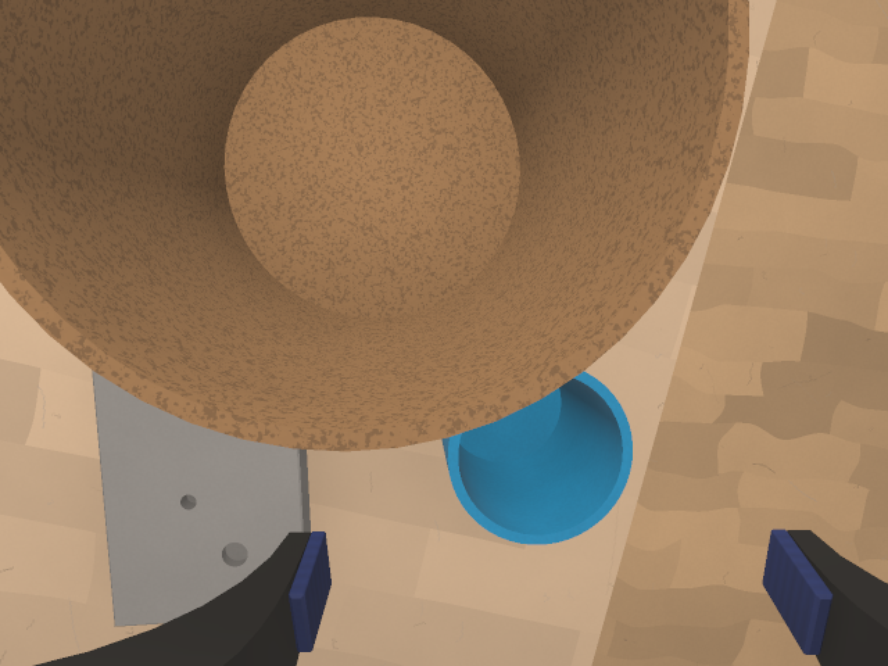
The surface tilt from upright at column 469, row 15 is 5 degrees.
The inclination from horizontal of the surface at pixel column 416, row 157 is 0 degrees.
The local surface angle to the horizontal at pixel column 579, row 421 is 89 degrees.
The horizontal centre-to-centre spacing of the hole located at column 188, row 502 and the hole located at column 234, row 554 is 2cm.
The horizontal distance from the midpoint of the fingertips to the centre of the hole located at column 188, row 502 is 8cm.
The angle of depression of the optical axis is 83 degrees.
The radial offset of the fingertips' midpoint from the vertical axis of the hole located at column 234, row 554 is 7cm.
